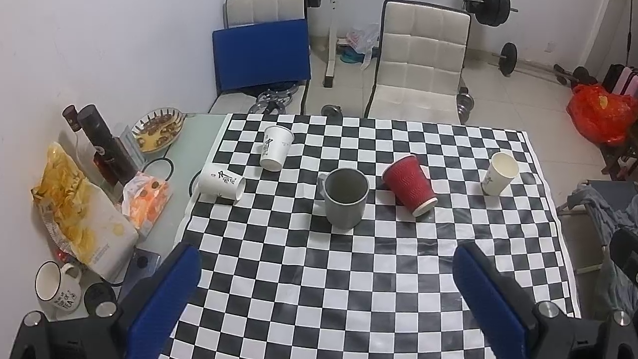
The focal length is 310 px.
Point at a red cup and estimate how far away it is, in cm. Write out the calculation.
Pixel: (404, 177)
Edges: (395, 161), (424, 213)
Apparent span = sqrt((424 - 395)^2 + (213 - 161)^2) = 60 px
Real span ≈ 12.1 cm
Depth = focal length * real span / apparent span = 310 * 12.1 / 60 = 62.5 cm
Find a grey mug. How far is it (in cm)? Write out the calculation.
Pixel: (343, 189)
Edges: (339, 168), (354, 226)
Apparent span = sqrt((354 - 339)^2 + (226 - 168)^2) = 60 px
Real span ≈ 11.8 cm
Depth = focal length * real span / apparent span = 310 * 11.8 / 60 = 61.0 cm
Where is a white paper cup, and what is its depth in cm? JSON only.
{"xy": [504, 168], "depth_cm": 59.6}
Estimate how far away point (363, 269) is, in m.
0.549
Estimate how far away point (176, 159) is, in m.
0.742
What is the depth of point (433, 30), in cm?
121.0
